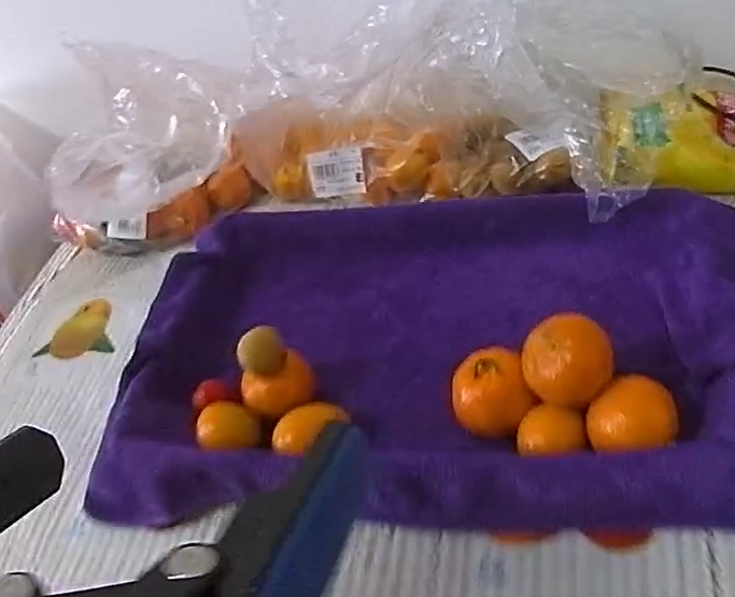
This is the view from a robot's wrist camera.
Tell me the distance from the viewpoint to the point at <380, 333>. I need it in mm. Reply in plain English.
The point at <380, 333> lies at roughly 408 millimeters from the camera.
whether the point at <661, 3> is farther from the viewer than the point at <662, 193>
Yes
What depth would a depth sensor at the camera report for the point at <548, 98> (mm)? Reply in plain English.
The camera depth at the point at <548, 98> is 368 millimeters.
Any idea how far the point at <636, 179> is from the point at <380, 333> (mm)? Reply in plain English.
Straight-line distance, the point at <636, 179> to the point at <380, 333>: 194 millimeters.
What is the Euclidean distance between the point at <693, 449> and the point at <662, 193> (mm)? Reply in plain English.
The distance from the point at <693, 449> to the point at <662, 193> is 200 millimeters.
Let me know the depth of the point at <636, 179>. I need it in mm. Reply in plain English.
From the viewpoint of this photo, the point at <636, 179> is 401 millimeters away.
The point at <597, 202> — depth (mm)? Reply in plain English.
The range from the camera to the point at <597, 202> is 394 millimeters.
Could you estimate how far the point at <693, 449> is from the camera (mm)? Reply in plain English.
The estimated depth of the point at <693, 449> from the camera is 250 millimeters.
